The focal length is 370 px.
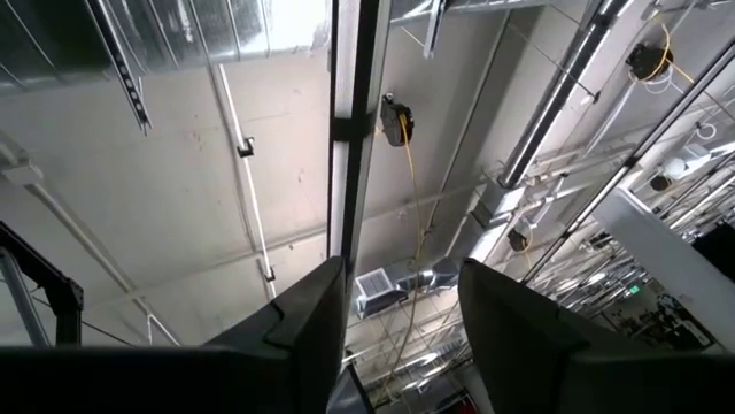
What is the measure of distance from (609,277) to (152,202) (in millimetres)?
6798

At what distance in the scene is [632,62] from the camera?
10.415 ft

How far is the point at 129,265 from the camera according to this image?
2653 millimetres

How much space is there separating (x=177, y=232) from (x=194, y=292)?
2.658 feet

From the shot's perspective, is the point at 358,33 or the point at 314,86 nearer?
the point at 358,33

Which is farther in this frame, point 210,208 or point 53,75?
point 210,208

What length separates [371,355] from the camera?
552.6cm

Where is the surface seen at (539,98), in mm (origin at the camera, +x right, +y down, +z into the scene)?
(1497, -966, 3225)

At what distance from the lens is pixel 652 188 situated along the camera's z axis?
4.939 metres

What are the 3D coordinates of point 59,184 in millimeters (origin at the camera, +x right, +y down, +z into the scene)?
(-1676, -134, 2000)

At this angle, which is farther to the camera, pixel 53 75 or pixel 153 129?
pixel 153 129

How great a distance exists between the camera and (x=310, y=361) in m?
0.068

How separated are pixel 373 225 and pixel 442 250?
1335 mm

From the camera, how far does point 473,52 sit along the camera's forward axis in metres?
2.569

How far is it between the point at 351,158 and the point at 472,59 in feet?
4.909

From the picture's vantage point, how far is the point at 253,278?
344.5cm

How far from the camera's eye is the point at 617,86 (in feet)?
11.250

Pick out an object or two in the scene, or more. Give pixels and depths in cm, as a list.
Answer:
- ceiling [402,316]: 514.9 cm
